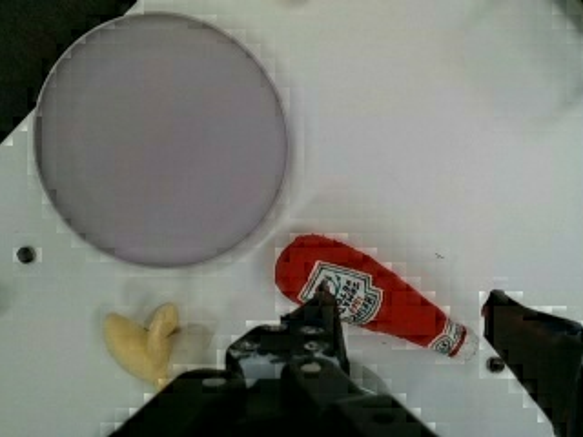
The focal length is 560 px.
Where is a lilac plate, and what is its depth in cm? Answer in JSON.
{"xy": [161, 137], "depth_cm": 54.2}
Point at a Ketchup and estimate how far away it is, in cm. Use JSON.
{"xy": [370, 297], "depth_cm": 52.4}
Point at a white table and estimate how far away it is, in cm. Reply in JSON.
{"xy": [476, 137], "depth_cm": 55.8}
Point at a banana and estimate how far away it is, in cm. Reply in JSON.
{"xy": [143, 337], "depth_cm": 53.8}
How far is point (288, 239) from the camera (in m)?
0.552
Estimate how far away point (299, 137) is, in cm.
55.5
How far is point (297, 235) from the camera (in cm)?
55.1
